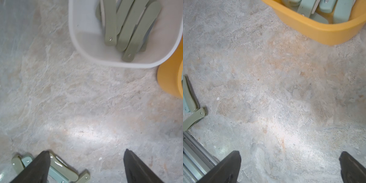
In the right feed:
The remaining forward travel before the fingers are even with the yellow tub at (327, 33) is 60 millimetres.
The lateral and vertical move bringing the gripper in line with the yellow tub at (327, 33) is 39 millimetres right and 95 millimetres up.
